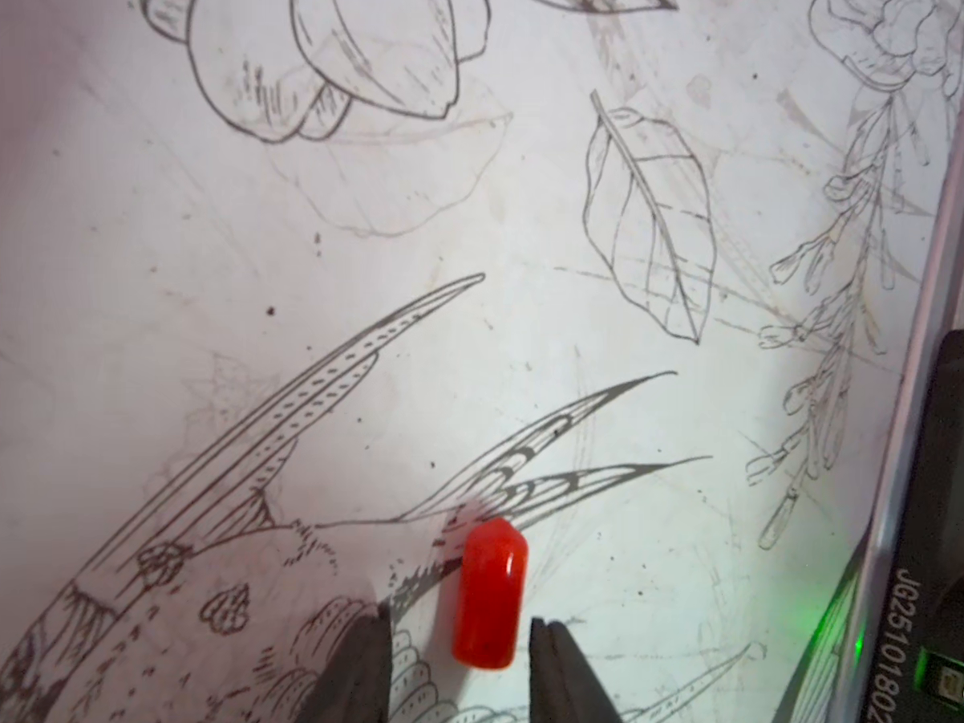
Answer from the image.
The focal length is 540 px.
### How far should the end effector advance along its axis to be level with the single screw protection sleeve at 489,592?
7 mm.

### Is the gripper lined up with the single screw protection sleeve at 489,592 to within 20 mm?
Yes.

